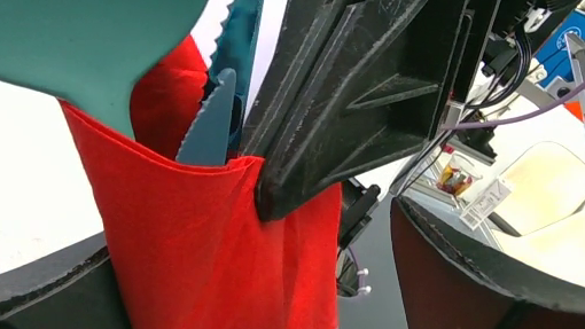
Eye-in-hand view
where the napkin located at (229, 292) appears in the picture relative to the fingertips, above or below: below
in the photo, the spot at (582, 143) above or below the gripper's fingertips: above
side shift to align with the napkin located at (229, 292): left by 0.013 m
